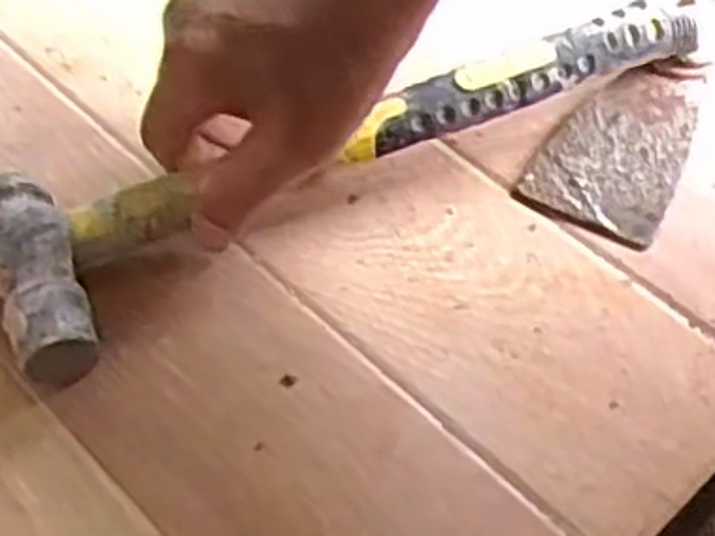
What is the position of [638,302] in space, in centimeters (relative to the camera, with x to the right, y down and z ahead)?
(11.2, 1.4, 43.7)

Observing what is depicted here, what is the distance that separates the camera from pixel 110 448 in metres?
0.41

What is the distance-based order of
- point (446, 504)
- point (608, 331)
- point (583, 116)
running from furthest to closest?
1. point (583, 116)
2. point (608, 331)
3. point (446, 504)

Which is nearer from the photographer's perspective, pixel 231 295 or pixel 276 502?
pixel 276 502

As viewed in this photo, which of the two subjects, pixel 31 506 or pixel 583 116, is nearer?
pixel 31 506

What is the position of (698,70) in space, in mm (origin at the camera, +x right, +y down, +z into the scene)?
(154, -89, 494)

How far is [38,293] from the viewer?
1.379 feet

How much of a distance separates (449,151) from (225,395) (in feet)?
0.49

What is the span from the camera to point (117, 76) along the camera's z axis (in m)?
0.53

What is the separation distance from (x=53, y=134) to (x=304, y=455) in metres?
0.20

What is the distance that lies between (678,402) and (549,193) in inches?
4.26

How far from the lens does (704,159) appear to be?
0.47 meters

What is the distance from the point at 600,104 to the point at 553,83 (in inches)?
1.22

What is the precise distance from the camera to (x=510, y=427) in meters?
0.41

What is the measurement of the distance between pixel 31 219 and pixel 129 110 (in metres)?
0.10

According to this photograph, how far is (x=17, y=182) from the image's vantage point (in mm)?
455

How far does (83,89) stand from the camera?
530mm

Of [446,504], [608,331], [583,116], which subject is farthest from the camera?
[583,116]

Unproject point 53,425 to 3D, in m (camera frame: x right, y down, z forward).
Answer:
(-0.113, 0.059, 0.419)

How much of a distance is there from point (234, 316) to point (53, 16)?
21.1 centimetres

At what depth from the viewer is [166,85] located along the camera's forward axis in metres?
0.41

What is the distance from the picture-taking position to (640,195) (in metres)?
0.47
